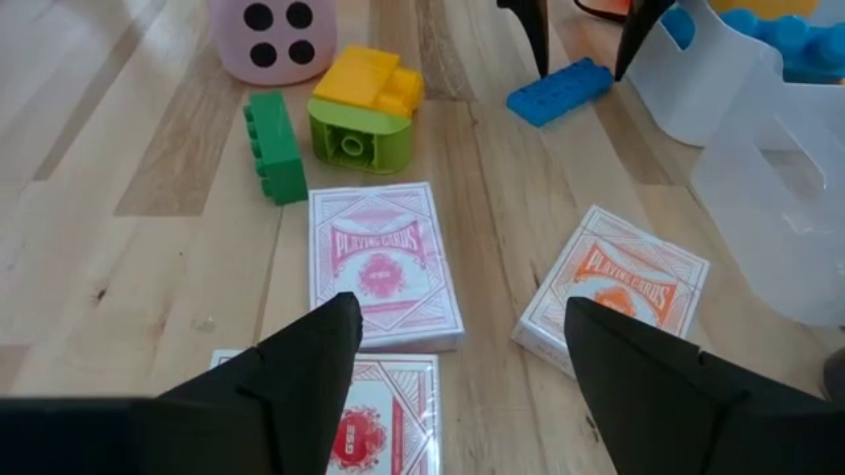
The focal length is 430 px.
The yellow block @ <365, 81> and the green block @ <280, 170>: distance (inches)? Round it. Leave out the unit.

3

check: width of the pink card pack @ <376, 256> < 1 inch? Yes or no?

No.

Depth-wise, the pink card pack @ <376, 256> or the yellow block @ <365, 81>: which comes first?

pink card pack

